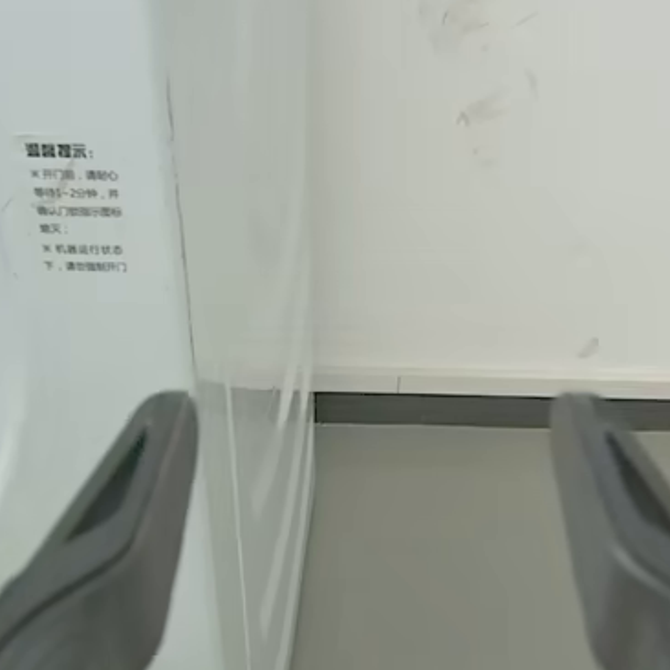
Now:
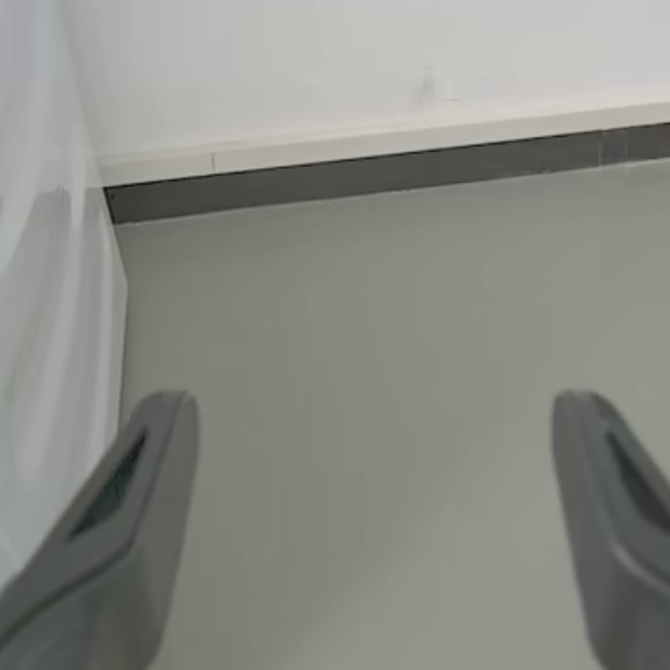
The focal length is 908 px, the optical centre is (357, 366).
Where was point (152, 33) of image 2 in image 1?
[374, 276]
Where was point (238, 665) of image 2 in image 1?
out of view
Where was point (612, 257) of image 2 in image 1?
out of view
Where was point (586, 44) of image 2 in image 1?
out of view
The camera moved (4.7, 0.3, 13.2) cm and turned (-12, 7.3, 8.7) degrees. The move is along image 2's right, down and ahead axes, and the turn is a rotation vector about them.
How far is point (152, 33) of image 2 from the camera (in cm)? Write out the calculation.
Same point in image 1: (374, 276)
Lens distortion: small
Without the rotation = (374, 276) rotated by (12, -7.3, -8.7) degrees = (227, 83)
Disparity in x = 227 - 152 = 75 px
Pixels from centre = 227 - 357 = -130 px
Depth = (focal length * move right - pixels from centre * move ahead) / disparity = (908 * 4.7 - (-130) * 13.2) / 75 = (4267.6 - (-1716)) / 75 = 5983.6 / 75 = 79.8 cm
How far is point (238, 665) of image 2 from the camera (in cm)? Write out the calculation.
Same point in image 1: out of view, so can't triangulate
Depth ~ 56.7 cm
